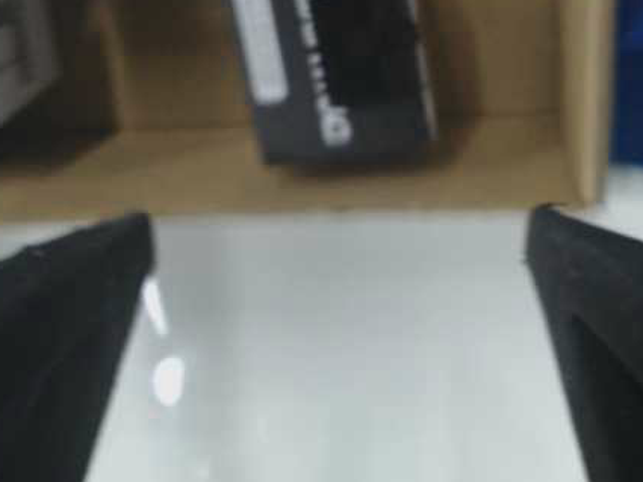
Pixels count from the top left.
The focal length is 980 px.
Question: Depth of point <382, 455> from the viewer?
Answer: Close to 36.8 cm.

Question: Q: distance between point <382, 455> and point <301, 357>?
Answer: About 5.0 cm apart.

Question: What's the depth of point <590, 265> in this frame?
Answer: Depth: 12.5 cm.

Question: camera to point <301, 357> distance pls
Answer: Around 35.3 cm.

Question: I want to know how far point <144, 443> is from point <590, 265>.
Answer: I get 28.0 cm.

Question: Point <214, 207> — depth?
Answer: Close to 27.0 cm.

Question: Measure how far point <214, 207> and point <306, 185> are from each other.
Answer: About 2.7 cm, straight-line.

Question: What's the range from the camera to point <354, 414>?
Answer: Close to 36.2 cm.

